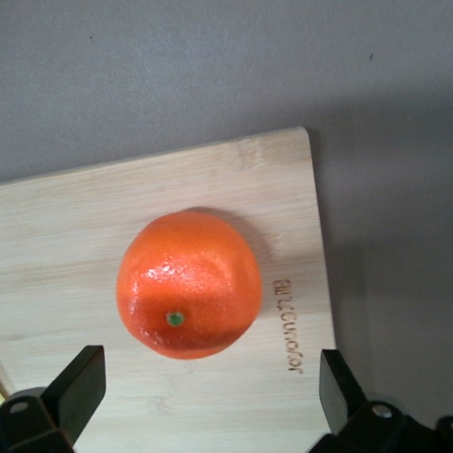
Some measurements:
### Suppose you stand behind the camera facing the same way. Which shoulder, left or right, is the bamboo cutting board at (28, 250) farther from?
Right

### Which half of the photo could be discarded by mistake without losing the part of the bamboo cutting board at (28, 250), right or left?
Right

